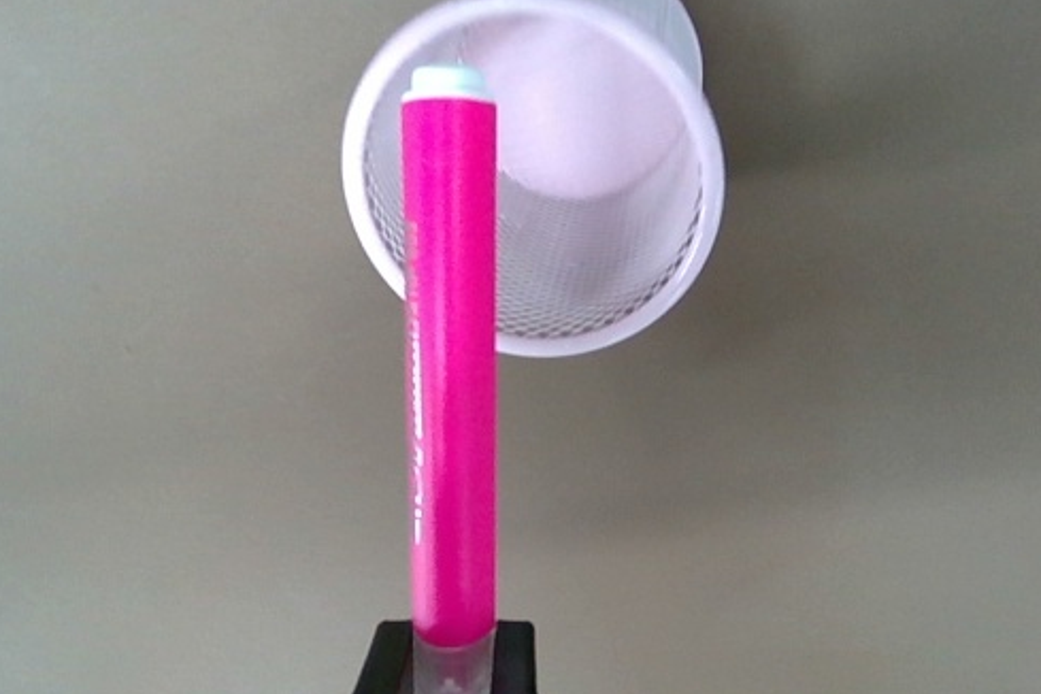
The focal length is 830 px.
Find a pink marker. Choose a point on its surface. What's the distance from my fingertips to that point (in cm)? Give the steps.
Where the fingertips would meet: pixel (453, 670), depth: about 16.4 cm
Pink marker: pixel (448, 105), depth: about 12.1 cm
Forward = object depth - fingertip depth = 12.1 - 16.4 = -4.3 cm
Right of the fingertips: about 0.2 cm
Down from the fingertips: about -9.9 cm
Straight-line distance = sqrt(forward^2 + right^2 + down^2) = sqrt((-4.3)^2 + 0.2^2 + (-9.9)^2) = 10.8 cm
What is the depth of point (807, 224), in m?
0.28
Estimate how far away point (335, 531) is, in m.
0.41
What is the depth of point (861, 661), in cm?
40.0
